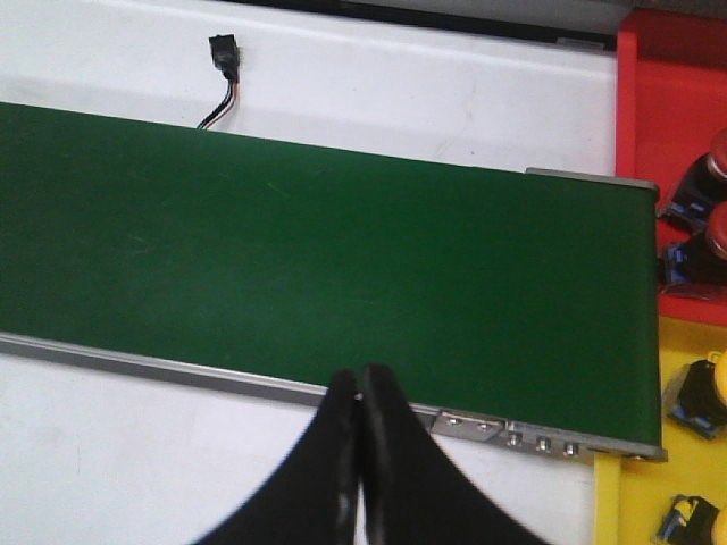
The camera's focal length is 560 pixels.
lens-to-pixel [340, 362] distance ... 29.5 cm
viewer distance to pixel [224, 374] ... 29.6 cm
depth at pixel [209, 441] ... 34.8 cm
pixel [51, 33] depth from viewpoint ... 48.4 cm
camera range to pixel [268, 408] ... 35.5 cm
measured distance pixel [224, 374] to pixel [297, 73] ... 26.9 cm
distance pixel [268, 408] to pixel [51, 33] ... 37.7 cm
